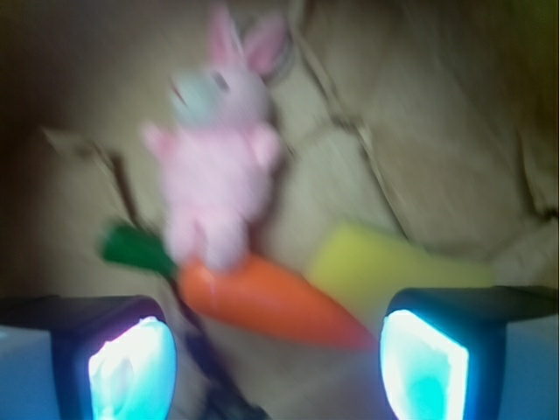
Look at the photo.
From the camera, how far is the spot at [192, 381]?
Answer:
13 cm
Camera distance of the spot at [67, 125]?
Answer:
13 cm
How much distance separates the camera from the spot at [367, 227]?
Answer:
12 cm
